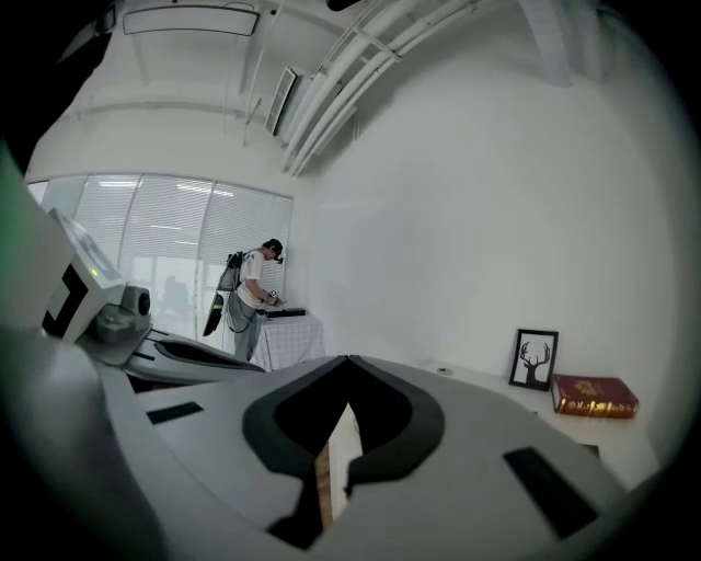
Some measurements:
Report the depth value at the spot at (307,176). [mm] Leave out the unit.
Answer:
2305
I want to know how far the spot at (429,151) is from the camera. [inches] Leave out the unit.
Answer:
30.4
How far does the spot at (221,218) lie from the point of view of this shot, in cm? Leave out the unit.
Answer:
167.5
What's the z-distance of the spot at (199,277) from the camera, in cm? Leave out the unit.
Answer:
153.4
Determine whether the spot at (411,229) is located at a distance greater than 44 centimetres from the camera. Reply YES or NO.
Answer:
YES
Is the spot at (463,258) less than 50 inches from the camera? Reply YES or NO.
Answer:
YES
